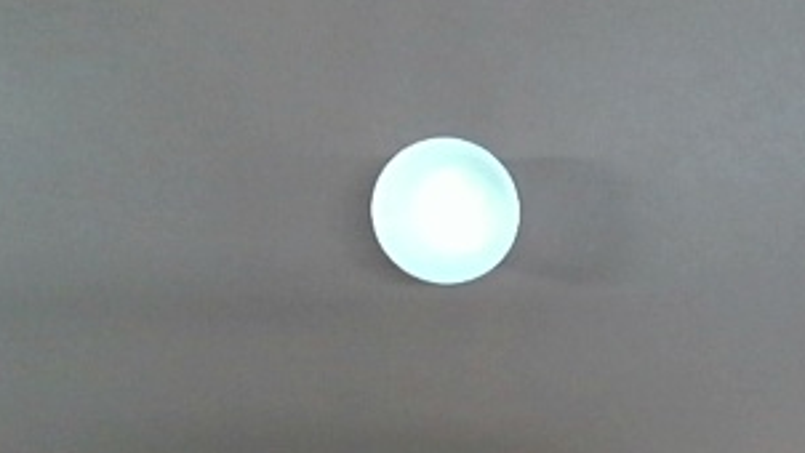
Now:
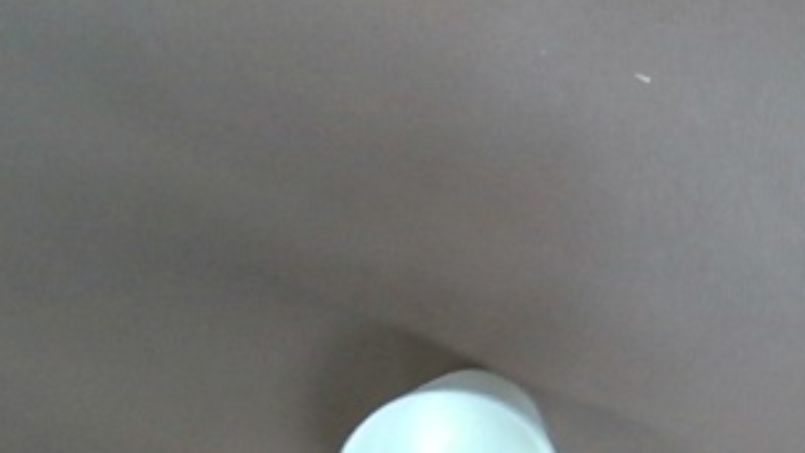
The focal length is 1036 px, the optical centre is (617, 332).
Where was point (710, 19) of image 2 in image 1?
out of view
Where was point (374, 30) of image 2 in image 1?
out of view
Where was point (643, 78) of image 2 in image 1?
out of view
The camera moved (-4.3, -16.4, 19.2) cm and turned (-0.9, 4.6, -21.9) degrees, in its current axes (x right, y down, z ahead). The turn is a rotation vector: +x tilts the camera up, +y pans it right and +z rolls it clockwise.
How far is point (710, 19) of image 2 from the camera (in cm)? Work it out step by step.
Match in image 1: out of view, so can't triangulate
Depth ≈ 39.4 cm
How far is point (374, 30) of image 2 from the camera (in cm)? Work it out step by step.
Match in image 1: out of view, so can't triangulate
Depth ≈ 39.1 cm
